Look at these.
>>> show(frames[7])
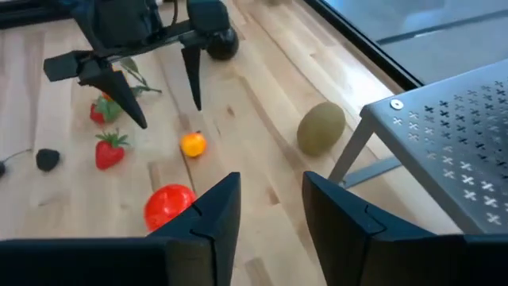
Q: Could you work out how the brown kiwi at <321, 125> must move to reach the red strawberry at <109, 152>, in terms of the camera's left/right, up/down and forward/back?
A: Left by 25.0 centimetres, down by 3.1 centimetres and back by 0.7 centimetres
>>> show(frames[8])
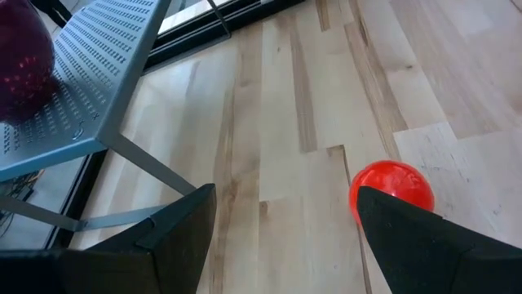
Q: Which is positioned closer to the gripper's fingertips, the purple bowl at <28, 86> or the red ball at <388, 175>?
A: The red ball
